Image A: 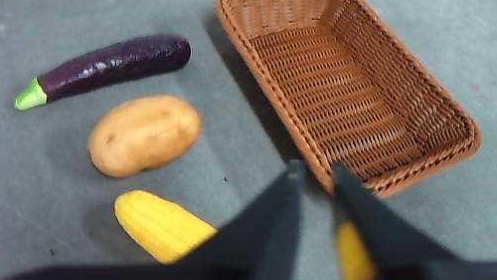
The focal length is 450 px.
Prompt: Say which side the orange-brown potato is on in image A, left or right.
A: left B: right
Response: A

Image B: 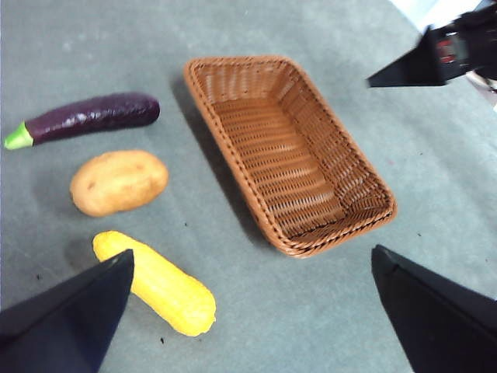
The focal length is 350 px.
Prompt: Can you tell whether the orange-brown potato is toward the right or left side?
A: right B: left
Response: B

